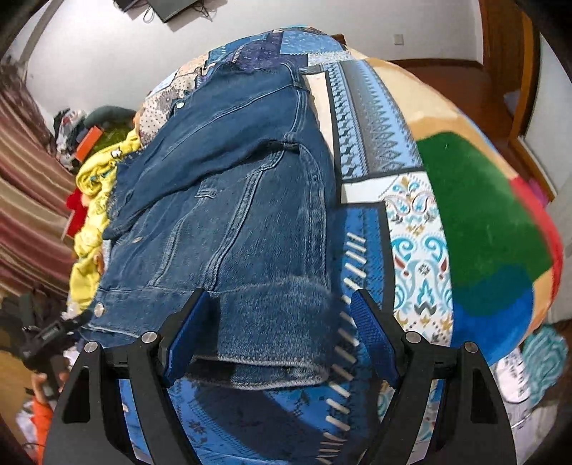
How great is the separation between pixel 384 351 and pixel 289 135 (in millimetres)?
225

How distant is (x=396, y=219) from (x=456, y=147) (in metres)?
0.12

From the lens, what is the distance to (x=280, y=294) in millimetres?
112

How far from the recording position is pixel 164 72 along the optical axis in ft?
3.69

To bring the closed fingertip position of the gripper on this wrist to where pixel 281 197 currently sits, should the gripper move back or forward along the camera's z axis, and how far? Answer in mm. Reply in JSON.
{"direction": "forward", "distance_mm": 51}

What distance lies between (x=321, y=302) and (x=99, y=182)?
77.2 centimetres

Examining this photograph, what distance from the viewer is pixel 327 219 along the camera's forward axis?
0.14 m

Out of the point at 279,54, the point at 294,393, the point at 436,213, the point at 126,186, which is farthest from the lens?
the point at 279,54

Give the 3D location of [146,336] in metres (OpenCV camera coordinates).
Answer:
(-0.053, 0.040, 0.070)

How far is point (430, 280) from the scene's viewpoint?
11.5 cm

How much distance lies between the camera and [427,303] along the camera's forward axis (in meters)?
0.11

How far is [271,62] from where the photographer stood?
0.47m

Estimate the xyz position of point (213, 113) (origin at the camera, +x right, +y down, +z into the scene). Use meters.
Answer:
(-0.108, -0.205, 0.313)

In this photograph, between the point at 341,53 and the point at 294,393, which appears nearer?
the point at 294,393

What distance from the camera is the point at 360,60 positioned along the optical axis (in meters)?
0.31

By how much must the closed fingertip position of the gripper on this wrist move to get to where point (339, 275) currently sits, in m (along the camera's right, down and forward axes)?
(0.038, -0.011, 0.009)

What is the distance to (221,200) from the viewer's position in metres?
0.20

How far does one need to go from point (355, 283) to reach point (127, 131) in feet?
6.82

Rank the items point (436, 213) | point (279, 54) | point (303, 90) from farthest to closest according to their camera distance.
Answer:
point (279, 54) > point (303, 90) > point (436, 213)

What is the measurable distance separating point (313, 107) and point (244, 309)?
282 millimetres

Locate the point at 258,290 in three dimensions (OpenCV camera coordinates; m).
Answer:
(-0.011, 0.029, 0.118)

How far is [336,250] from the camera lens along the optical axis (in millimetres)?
151

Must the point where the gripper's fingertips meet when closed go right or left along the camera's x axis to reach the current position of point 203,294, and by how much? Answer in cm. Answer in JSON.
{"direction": "left", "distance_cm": 4.0}

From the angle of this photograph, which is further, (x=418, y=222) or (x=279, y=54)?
(x=279, y=54)

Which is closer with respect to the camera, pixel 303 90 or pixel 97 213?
pixel 303 90

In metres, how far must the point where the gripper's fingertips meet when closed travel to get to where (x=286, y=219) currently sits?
0.05

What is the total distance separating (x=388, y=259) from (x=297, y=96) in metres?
0.26
